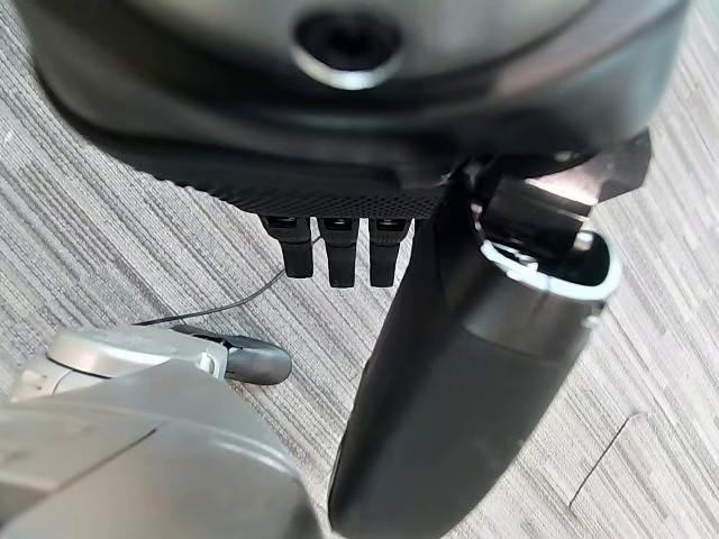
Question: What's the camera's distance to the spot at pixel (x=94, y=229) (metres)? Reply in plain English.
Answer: The z-distance from the camera to the spot at pixel (x=94, y=229) is 0.532 m.

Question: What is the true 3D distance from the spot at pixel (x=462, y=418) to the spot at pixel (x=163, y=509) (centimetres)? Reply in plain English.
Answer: As the crow flies, the spot at pixel (x=462, y=418) to the spot at pixel (x=163, y=509) is 8.7 cm.

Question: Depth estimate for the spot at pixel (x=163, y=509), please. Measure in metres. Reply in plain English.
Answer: In camera coordinates, the spot at pixel (x=163, y=509) has a depth of 0.092 m.

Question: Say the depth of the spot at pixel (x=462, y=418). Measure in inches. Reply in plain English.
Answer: Relative to the camera, the spot at pixel (x=462, y=418) sits at a depth of 2.4 in.

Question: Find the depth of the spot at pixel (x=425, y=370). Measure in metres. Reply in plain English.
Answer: Seen from the camera, the spot at pixel (x=425, y=370) lies at a depth of 0.061 m.

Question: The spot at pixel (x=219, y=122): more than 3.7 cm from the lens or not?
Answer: yes

